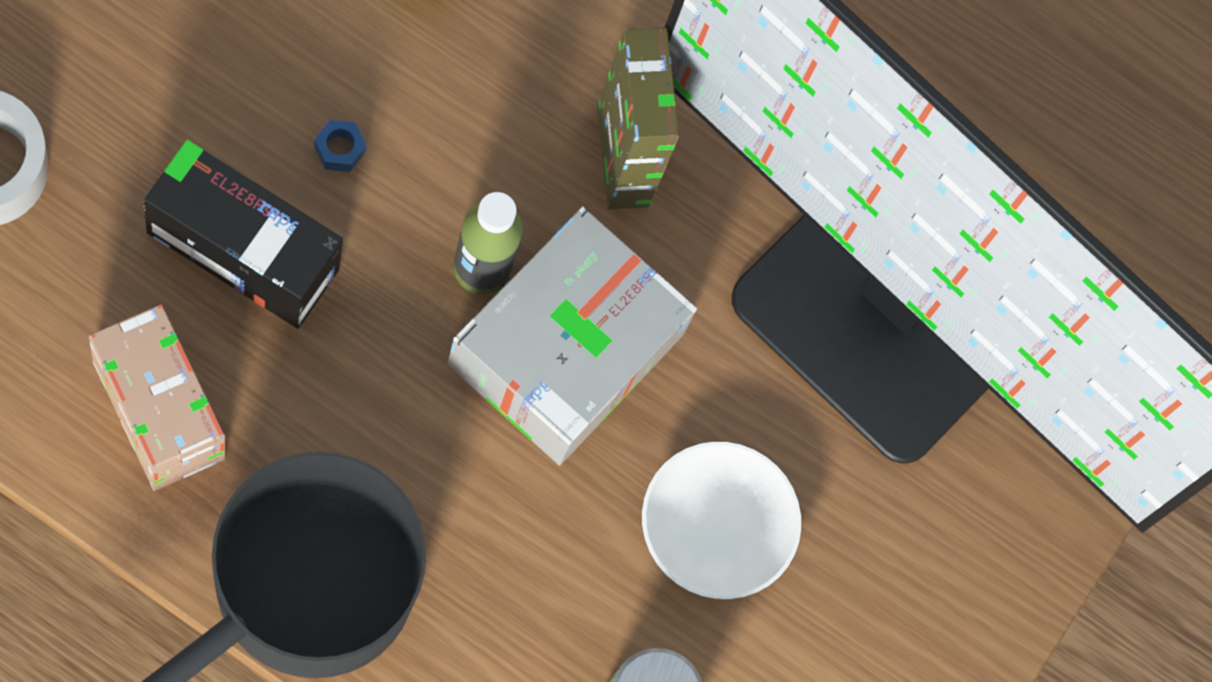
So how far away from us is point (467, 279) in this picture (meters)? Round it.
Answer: 2.5m
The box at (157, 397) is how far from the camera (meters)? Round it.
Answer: 2.4m
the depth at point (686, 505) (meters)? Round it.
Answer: 2.5m
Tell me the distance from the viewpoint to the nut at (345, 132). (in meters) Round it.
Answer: 2.6m
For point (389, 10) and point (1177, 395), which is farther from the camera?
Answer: point (389, 10)
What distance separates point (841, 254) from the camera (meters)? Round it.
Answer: 2.6m
